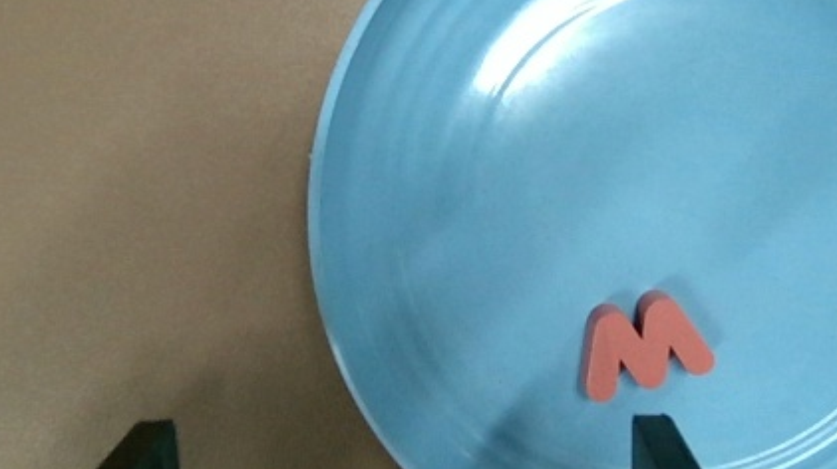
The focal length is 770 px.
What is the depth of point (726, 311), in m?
0.213
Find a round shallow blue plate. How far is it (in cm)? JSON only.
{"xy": [712, 54], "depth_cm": 20.7}
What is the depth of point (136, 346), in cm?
20.8
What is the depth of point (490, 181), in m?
0.207
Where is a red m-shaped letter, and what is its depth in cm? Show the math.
Pixel: (619, 344)
Endpoints: (582, 358), (695, 327)
Size in the image = sqrt((695 - 582)^2 + (358 - 327)^2) = 117 px
Real size: about 3.1 cm
Distance from the camera = focal length * real size / size in the image = 770 * 3.1 / 117 = 20.4 cm
